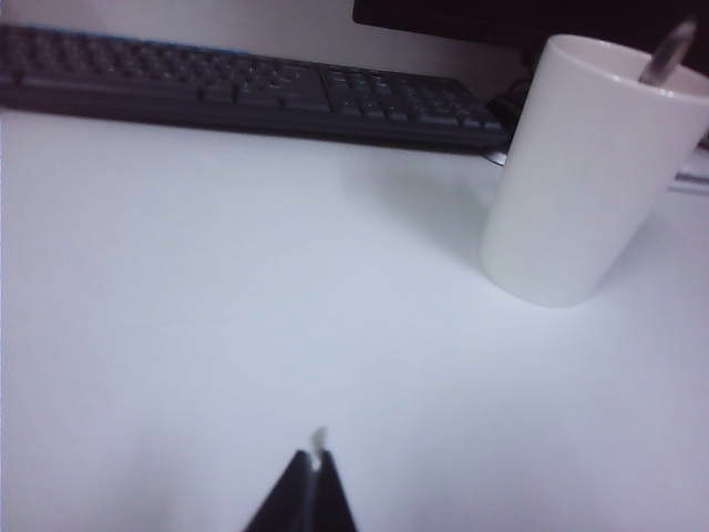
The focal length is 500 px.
point <274, 252> z-depth (centimetres): 27.6
Euclidean distance point <199, 491> to point <47, 161> (centimetres): 23.7
greater camera distance (point <199, 491>, point <589, 54>): point <589, 54>
point <47, 161> z distance from camera (centimetres): 30.4
